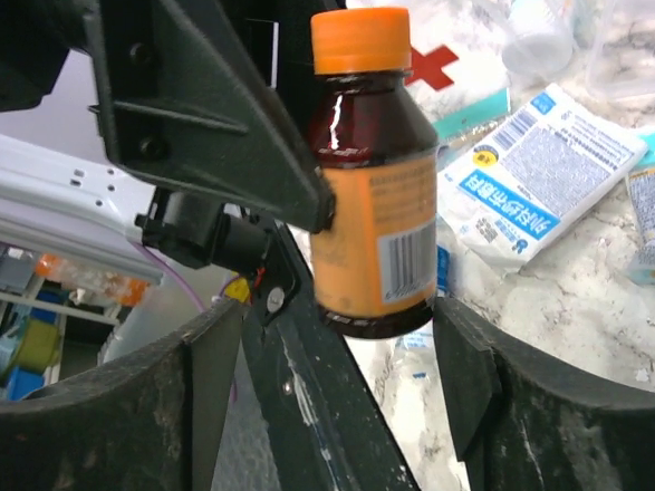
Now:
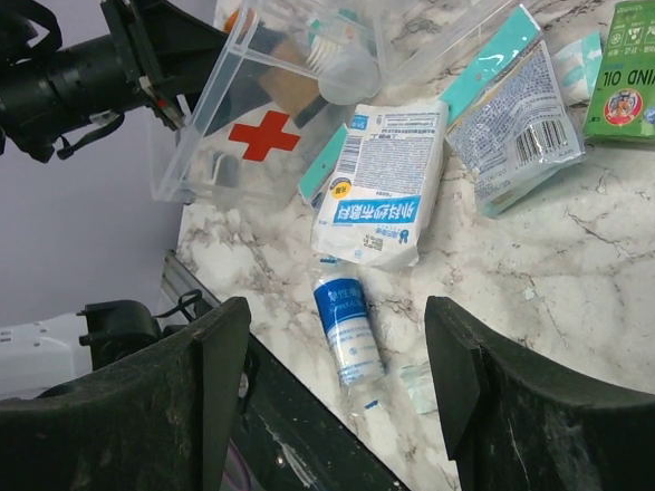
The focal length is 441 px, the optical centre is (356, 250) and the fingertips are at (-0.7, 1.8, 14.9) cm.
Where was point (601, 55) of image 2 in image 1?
out of view
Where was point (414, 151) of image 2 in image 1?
[582, 173]
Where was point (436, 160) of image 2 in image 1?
[600, 196]
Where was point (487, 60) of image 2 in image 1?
out of view
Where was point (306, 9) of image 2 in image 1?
out of view
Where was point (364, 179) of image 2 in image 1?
[513, 164]
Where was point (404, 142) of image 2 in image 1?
[578, 157]
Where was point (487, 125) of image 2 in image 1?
out of view
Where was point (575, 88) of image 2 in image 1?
out of view
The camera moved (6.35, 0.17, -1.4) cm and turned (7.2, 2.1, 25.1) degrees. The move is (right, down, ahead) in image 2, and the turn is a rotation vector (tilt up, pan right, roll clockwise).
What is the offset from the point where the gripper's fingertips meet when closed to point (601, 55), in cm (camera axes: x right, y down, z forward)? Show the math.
In image 1: out of view, so can't triangulate
Depth ≈ 20.4 cm
Right of the camera ≈ 11.5 cm
Down from the camera ≈ -9.2 cm
From the fingertips = (right, down, depth) - fingertips = (11.5, -9.2, 20.4) - (-0.7, 1.8, 14.9) = (12.2, -11.0, 5.5) cm
If I closed now, would that point be between the fingertips? no
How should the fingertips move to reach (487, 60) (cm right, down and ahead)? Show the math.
In image 1: out of view, so can't triangulate
Depth ≈ 24.9 cm
Right of the camera = (x - centre x) * depth / focal length = (487 - 356) * 24.9 / 441 = 7.4 cm
Down from the camera = (y - centre y) * depth / focal length = (60 - 250) * 24.9 / 441 = -10.7 cm
From the fingertips = (right, down, depth) - fingertips = (7.4, -10.7, 24.9) - (-0.7, 1.8, 14.9) = (8.1, -12.5, 10.0) cm
If I closed now, would that point be between the fingertips? no
